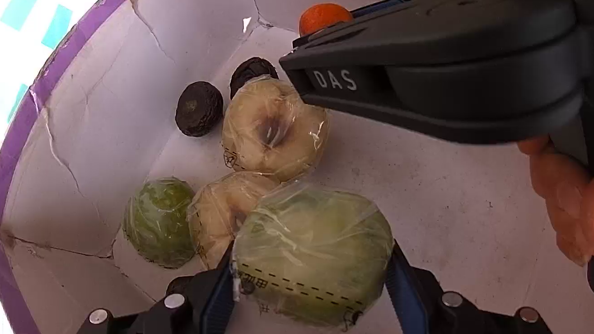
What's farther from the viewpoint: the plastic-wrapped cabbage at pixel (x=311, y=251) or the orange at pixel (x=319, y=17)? orange
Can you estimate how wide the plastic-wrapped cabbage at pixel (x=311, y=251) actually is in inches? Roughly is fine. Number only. 2
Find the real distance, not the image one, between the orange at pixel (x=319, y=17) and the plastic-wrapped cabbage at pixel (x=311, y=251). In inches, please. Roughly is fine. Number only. 5
